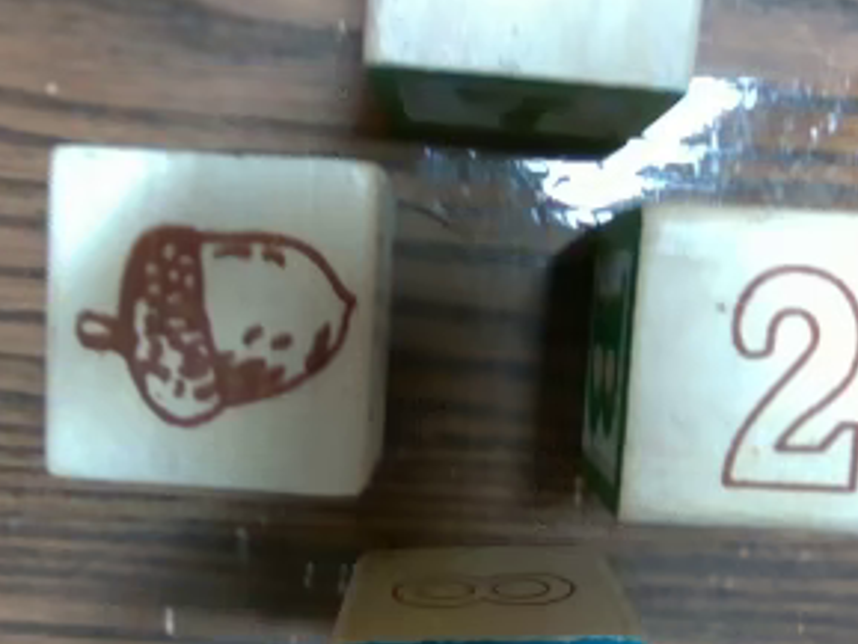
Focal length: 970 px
If the numbered block @ [779, 319] were pushed toward the right edge of the photo, would it get horizontally farther from the cube @ [218, 247]?
yes
If the cube @ [218, 247] had to be moved to sit on the centre marker, should it go right or left?
right
With the camera turning rightward, would whatever is at the centre of the current view leave the shot later or earlier than the numbered block @ [779, 319]?
earlier
